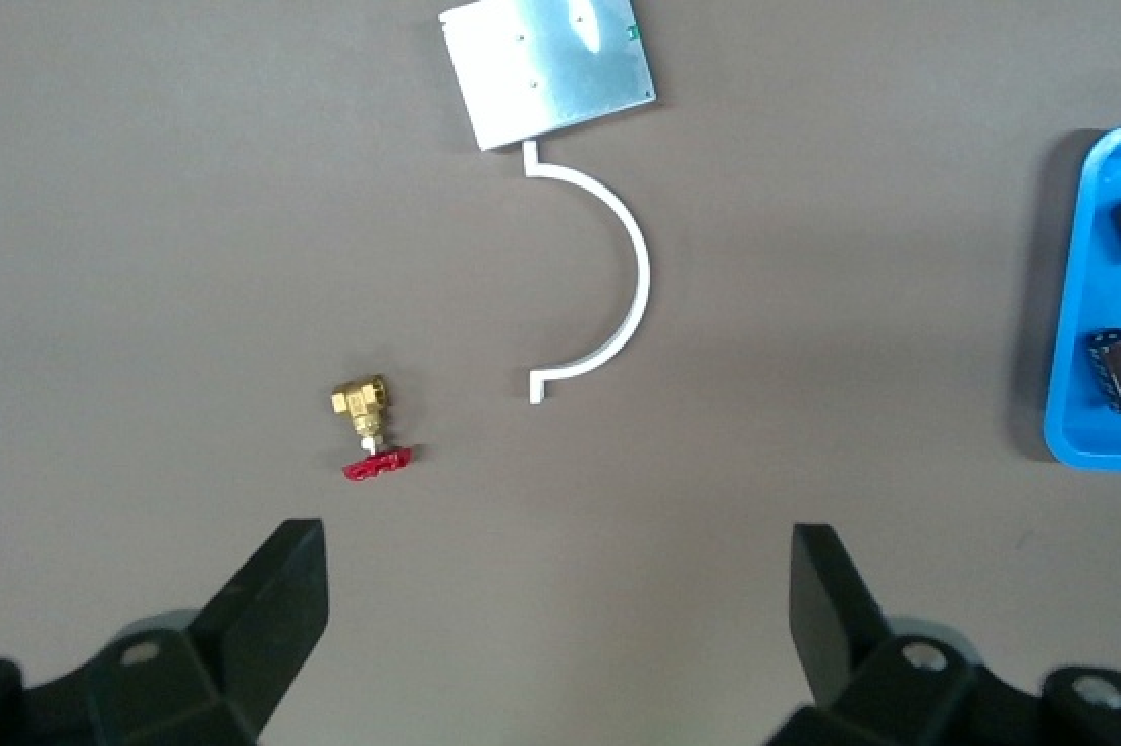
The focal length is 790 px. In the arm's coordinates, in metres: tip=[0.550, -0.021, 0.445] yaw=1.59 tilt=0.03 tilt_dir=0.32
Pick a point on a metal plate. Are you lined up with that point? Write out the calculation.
Metal plate: pixel (549, 56)
Spot straight below the gripper: (590, 282)
Offset right in the image ~ -0.024 m
Offset up in the image ~ 0.165 m
Image right, in the arm's axes = (cos(yaw), sin(yaw)) = (cos(1.59), sin(1.59)) = (-0.019, 1.000)
Image up, in the arm's axes = (-sin(yaw), cos(yaw)) = (-1.000, -0.019)
Move = offset right * image right + offset up * image up = -0.024 * (-0.019, 1.000) + 0.165 * (-1.000, -0.019) = (-0.165, -0.027) m
New position = tip + move = (0.550, -0.021) + (-0.165, -0.027) = (0.385, -0.048) m
Length of the move = sqrt((-0.165)**2 + (-0.027)**2) = 0.167 m
Lined up (within 0.02 m)? 0.167 >= 0.02, so no
